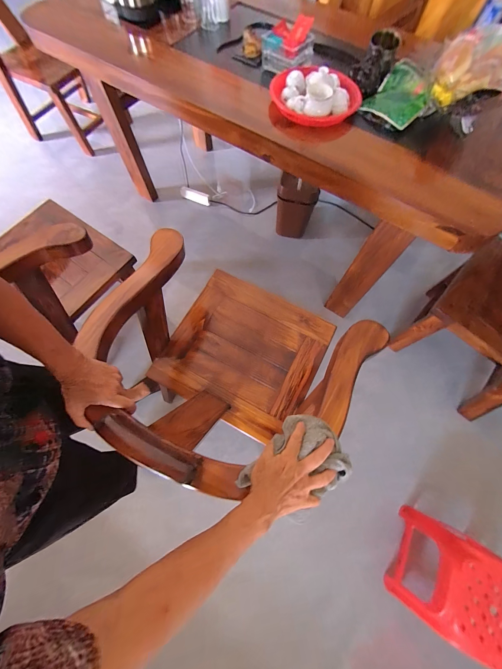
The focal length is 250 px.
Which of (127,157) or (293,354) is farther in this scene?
(127,157)

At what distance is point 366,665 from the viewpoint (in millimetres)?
1061

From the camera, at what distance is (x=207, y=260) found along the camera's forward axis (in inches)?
56.57

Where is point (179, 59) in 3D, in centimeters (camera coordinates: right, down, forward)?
(-23.8, -91.3, 83.8)

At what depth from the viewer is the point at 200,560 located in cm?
28.5

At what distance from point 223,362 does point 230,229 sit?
105.8 cm

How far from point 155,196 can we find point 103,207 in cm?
39.3

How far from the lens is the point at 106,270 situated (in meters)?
0.909

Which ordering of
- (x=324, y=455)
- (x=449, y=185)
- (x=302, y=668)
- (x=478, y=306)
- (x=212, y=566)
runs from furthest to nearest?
1. (x=302, y=668)
2. (x=478, y=306)
3. (x=449, y=185)
4. (x=324, y=455)
5. (x=212, y=566)

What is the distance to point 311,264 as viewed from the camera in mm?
1497

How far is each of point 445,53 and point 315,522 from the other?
1.503 metres

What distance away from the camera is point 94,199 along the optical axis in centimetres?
162.6

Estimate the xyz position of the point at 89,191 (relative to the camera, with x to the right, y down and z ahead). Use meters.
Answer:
(-1.033, -0.912, 1.609)

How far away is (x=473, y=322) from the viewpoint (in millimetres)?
862

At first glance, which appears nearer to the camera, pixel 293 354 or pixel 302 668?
pixel 293 354

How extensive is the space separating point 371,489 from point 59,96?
2.475 m

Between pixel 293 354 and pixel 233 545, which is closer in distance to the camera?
pixel 233 545

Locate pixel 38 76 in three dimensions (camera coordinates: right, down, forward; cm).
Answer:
(-110.4, -134.4, 131.1)

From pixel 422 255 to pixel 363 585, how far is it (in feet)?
5.583

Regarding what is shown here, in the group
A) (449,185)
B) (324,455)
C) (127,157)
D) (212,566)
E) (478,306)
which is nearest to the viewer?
(212,566)

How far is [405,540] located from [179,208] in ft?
6.318

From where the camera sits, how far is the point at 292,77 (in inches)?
29.92

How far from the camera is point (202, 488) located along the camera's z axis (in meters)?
0.379
